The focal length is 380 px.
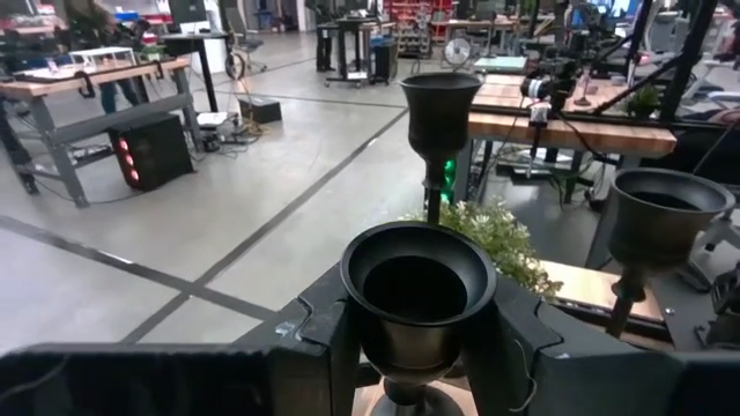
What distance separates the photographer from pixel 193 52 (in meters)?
3.531

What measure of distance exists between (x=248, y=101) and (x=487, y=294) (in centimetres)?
440.8

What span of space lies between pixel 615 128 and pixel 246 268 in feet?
5.934

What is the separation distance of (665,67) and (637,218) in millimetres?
1547

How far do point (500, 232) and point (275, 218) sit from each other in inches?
89.17

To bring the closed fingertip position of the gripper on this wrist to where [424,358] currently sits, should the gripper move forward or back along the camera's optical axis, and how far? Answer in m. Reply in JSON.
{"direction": "back", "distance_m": 0.031}

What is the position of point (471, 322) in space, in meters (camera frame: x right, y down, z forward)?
(0.020, 0.023, 0.077)

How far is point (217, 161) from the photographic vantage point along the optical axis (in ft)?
11.125

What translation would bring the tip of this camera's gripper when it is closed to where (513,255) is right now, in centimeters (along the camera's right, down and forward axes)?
(12.8, 2.4, 25.5)

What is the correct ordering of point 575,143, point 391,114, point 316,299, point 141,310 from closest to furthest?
point 316,299 < point 575,143 < point 141,310 < point 391,114

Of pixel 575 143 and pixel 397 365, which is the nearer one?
pixel 397 365

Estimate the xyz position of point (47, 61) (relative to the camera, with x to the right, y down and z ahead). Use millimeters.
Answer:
(-2283, -1056, 2610)

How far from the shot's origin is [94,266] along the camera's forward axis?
2071mm

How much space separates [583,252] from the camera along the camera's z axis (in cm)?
205.1

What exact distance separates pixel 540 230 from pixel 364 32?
4.574 metres

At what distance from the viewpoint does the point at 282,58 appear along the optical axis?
6139 millimetres

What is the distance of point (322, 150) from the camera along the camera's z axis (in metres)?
3.640

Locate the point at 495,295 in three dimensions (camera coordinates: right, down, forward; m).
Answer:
(0.025, 0.017, 0.077)

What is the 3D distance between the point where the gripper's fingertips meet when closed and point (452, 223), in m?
0.289

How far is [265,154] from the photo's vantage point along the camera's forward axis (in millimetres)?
3542

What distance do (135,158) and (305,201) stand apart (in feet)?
4.202

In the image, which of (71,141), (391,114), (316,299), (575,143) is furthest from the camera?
(391,114)

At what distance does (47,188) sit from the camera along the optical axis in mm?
2936

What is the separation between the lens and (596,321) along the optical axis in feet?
1.755

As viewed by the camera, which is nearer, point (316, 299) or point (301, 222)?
point (316, 299)

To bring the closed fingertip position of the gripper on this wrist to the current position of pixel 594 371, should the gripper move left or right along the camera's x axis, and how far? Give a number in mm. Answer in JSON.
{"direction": "right", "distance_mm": 17}

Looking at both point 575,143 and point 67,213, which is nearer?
point 575,143
